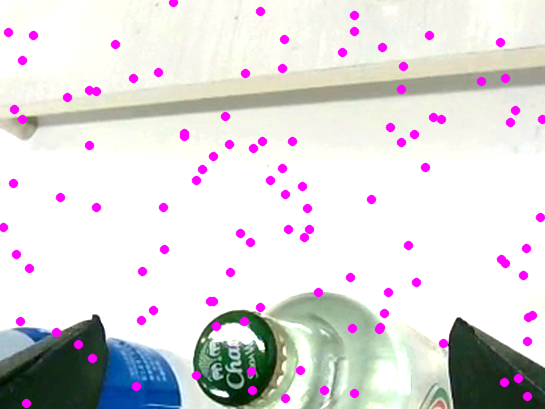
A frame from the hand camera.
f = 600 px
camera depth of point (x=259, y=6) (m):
0.350
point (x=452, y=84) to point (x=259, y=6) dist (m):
0.118
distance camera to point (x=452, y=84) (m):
0.348
